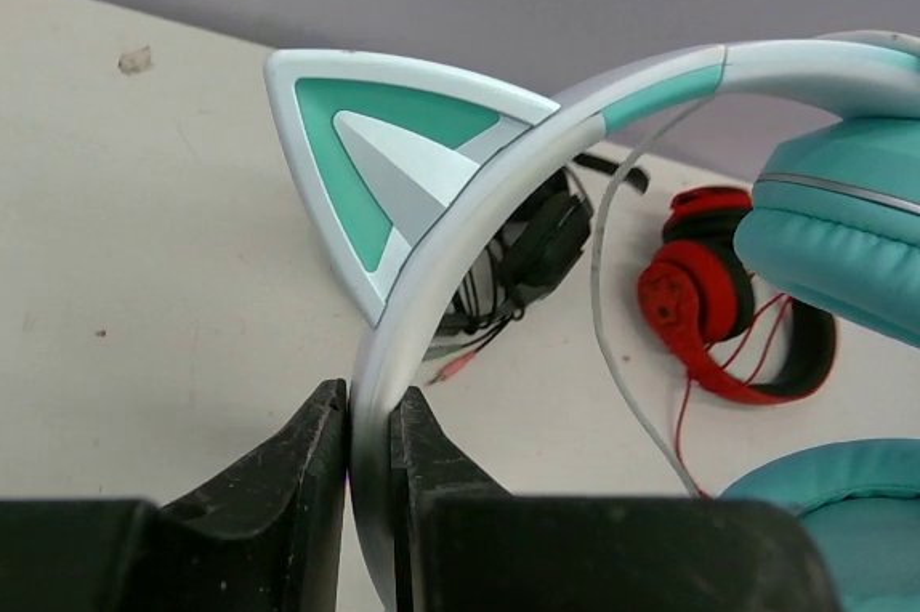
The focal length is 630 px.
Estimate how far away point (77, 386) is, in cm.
41.4
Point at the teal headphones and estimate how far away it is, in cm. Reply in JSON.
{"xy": [856, 226], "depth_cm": 12.1}
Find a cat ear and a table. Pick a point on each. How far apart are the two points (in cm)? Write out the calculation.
Cat ear: at (375, 162), depth ~ 11.5 cm
Table: at (87, 258), depth ~ 44.4 cm
Offset in the image plane ~ 21.5 cm
Depth offset = 44.4 - 11.5 = 32.9 cm
Straight-line distance = sqrt(offset in the image plane**2 + depth offset**2) = sqrt(21.5**2 + 32.9**2) = 39.3 cm
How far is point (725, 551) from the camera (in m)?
0.03
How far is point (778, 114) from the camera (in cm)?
54.9
